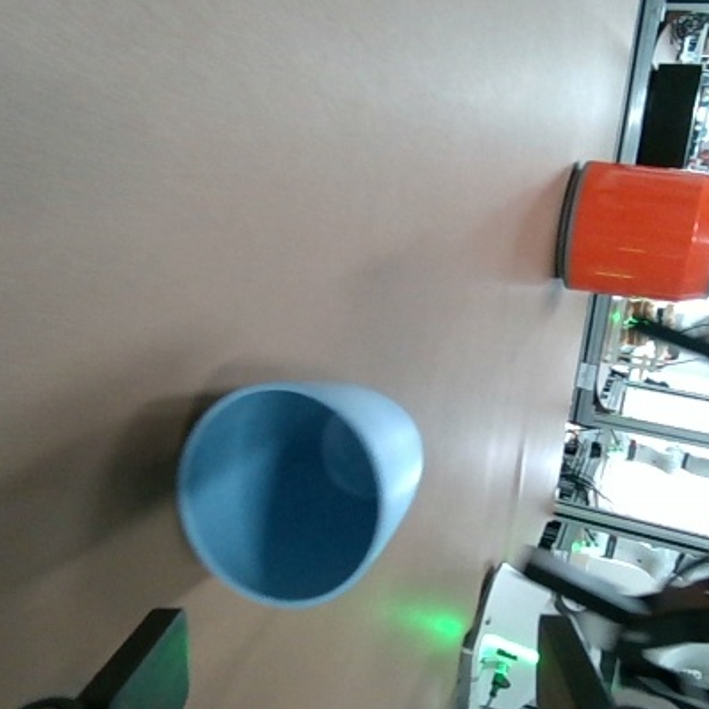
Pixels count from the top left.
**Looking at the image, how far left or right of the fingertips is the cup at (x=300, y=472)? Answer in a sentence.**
Measured left/right from the fingertips, the cup at (x=300, y=472) sits 3.8 centimeters to the left.

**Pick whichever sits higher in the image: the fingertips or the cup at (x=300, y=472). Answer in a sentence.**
In the image, the cup at (x=300, y=472) appears higher than the fingertips.

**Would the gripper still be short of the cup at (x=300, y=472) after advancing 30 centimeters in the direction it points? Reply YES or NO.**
NO

